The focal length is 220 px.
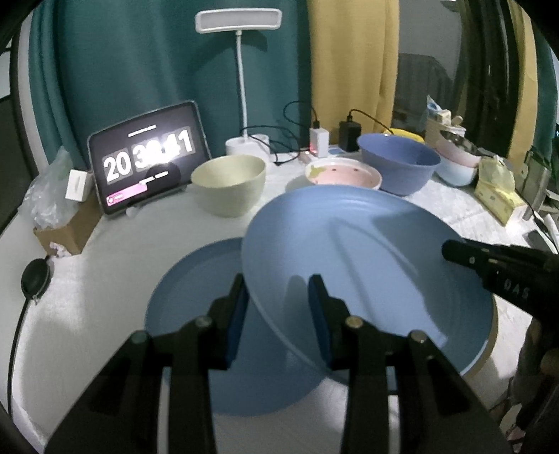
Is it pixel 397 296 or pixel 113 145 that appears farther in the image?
pixel 113 145

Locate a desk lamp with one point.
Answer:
(239,22)

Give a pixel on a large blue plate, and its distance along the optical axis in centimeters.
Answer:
[367, 267], 16.9 centimeters

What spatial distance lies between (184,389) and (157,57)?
53.7 centimetres

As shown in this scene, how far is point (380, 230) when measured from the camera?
0.654 feet

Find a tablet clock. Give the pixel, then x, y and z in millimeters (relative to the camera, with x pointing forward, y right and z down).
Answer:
(150,157), at (355, -251, -135)

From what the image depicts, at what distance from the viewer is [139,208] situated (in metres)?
0.361

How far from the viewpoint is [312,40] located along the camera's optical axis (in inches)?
12.90

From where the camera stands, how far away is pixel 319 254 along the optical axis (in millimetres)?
170

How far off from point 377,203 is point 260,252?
0.458 feet

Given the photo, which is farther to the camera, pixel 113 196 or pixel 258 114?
pixel 258 114

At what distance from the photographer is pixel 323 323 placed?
8.5 cm

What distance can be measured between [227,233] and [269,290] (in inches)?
7.75

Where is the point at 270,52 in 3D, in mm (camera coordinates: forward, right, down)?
(352, -18, -368)

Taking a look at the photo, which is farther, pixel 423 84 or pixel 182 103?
pixel 423 84

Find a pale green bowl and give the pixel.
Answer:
(228,182)

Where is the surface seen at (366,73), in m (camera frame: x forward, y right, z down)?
(0.376, 0.199, -0.347)

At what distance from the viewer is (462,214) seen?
0.306 metres

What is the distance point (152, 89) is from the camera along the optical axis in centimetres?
34.7

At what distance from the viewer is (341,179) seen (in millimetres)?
366

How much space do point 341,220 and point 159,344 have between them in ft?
0.588
